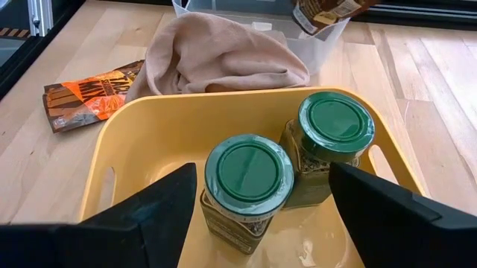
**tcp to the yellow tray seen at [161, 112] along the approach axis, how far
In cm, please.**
8.7cm.

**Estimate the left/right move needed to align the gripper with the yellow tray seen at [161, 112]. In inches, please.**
Left: 2.8in.

